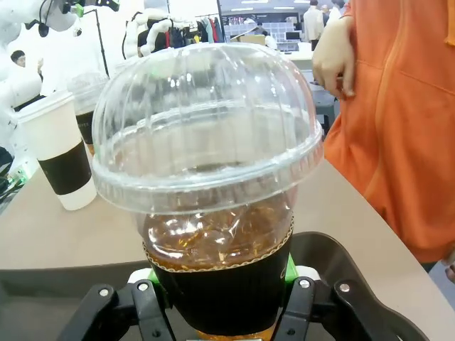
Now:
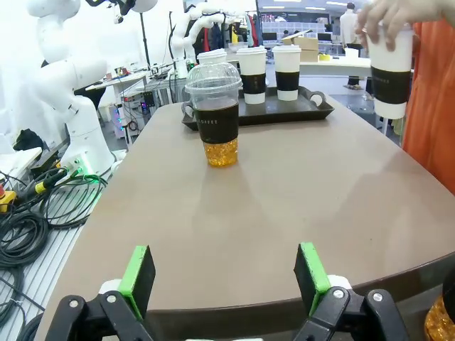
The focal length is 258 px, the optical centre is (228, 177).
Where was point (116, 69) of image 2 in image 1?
hidden
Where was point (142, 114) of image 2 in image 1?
hidden
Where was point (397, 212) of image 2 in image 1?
hidden
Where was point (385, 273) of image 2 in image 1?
hidden
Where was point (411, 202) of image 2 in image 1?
hidden
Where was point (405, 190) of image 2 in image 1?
hidden
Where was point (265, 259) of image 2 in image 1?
[91, 240]
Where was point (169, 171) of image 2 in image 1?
hidden
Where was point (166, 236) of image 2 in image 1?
[38, 223]
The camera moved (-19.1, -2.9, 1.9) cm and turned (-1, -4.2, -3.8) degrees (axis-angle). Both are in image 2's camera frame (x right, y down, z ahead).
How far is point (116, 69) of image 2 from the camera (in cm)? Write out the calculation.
Same point in image 1: hidden, so can't triangulate
Estimated depth ≈ 208.2 cm
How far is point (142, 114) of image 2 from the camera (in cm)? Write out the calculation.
Same point in image 1: hidden, so can't triangulate
Estimated depth ≈ 274.5 cm
